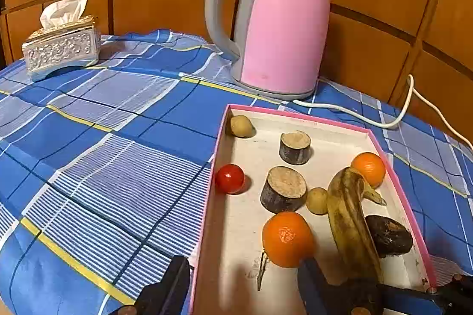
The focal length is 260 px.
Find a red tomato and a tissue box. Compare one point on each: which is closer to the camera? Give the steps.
Red tomato: pixel (229, 177), depth ≈ 22.7 cm
Tissue box: pixel (72, 43), depth ≈ 38.3 cm
Compare the depths: 22.7 < 38.3
Closer to the camera: red tomato
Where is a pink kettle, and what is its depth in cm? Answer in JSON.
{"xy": [283, 11], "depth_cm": 28.5}
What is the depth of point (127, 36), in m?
0.560
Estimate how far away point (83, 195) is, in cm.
21.3
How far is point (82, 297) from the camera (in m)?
0.154
